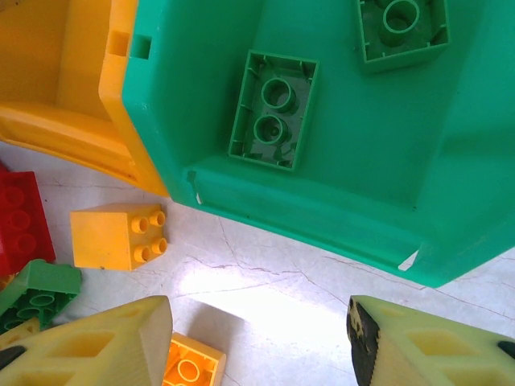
Relative to the gripper's current aim, how far over and up or down is the orange bin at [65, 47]?
a) 4.6 inches to the left, then 2.7 inches down b) 4.6 inches to the left, then 2.7 inches up c) 4.6 inches to the right, then 2.7 inches down d) 4.6 inches to the right, then 2.7 inches up
b
How much more forward travel do the fingers need to be level with the yellow brick at [115, 236]?
a) 2.8 inches b) 12.2 inches c) 5.8 inches
a
Along the approach axis only, how far from the fingertips to the orange bin?
a) 9.0 inches b) 3.6 inches c) 2.3 inches d) 5.7 inches
d
What's the distance from my viewpoint to the green brick at [43, 289]?
a) 7.4 inches b) 4.0 inches c) 2.1 inches d) 1.1 inches
a
side-to-side offset of the green brick at [43, 289] from fingertips
a) 5.0 inches to the left b) 5.0 inches to the right
a
how far is the yellow brick at [115, 236] off the gripper centerline, left or right?
a) 2.9 inches to the right b) 2.9 inches to the left
b
